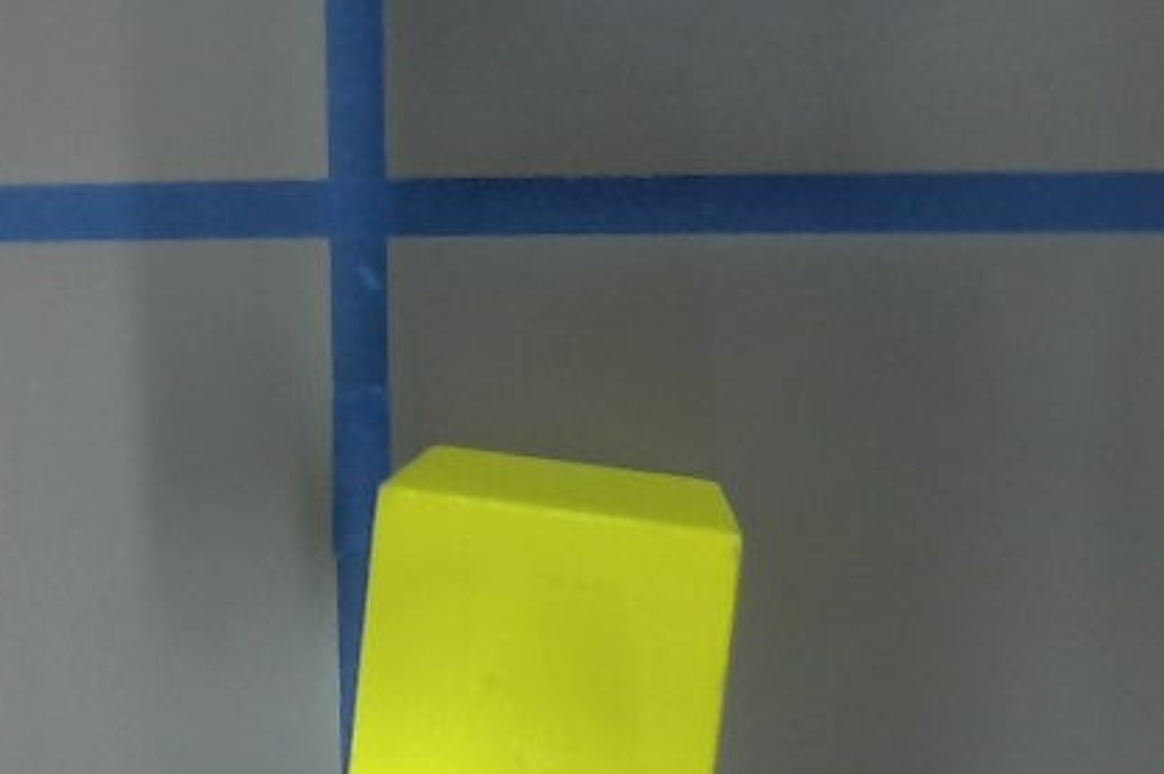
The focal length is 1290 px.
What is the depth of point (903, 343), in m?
0.214
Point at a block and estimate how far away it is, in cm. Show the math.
Location: (549, 597)
Edges: (362, 647), (721, 693)
Span in the image = sqrt((721 - 362)**2 + (693 - 647)**2) = 362 px
Actual span ~ 4.8 cm
Distance = focal length * actual span / span in the image = 1290 * 4.8 / 362 = 17.1 cm
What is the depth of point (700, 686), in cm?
17.1
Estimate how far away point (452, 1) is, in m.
0.215
